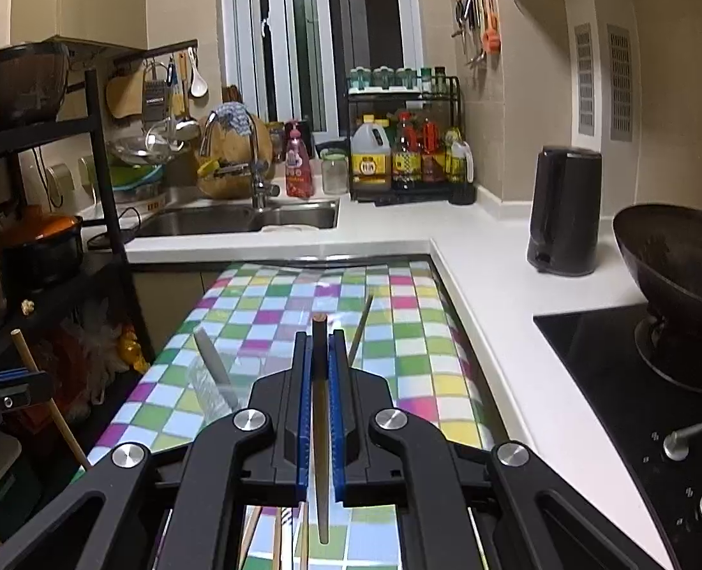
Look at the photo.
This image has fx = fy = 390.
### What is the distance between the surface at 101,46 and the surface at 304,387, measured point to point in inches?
57.6

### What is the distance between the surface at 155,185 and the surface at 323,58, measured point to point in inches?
32.2

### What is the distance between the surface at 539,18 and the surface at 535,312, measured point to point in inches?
31.1

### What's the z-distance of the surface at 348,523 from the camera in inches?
13.8

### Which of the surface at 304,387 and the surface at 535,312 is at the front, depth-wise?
surface at 304,387

